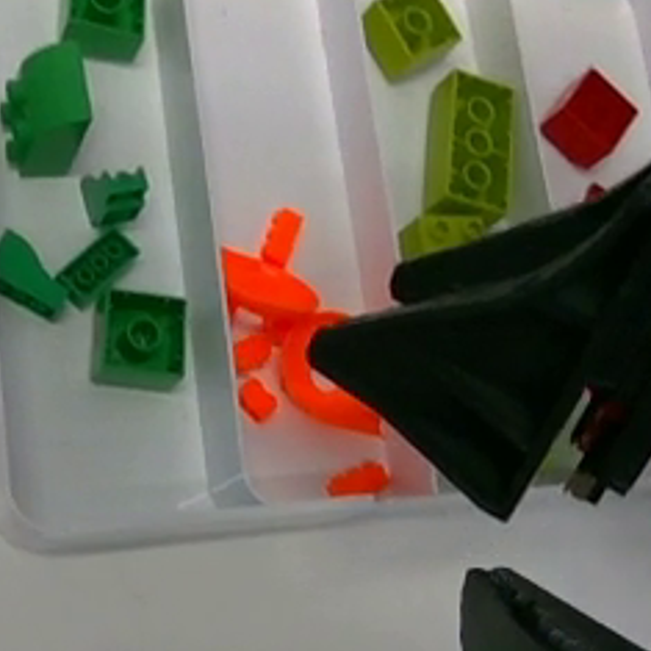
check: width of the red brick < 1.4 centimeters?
no
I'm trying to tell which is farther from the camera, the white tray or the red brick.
the red brick
